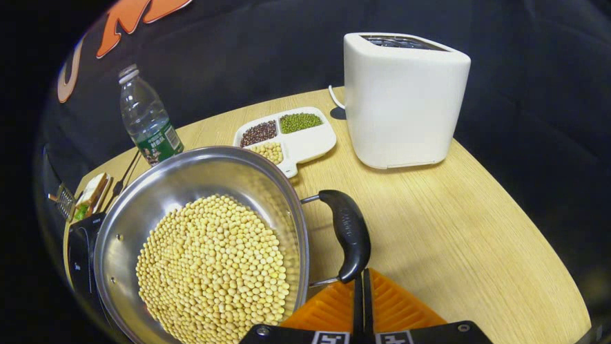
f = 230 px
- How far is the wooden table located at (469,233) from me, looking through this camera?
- 0.170 m
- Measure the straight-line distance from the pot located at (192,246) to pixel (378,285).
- 0.201 m
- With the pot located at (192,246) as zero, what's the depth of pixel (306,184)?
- 0.054 m
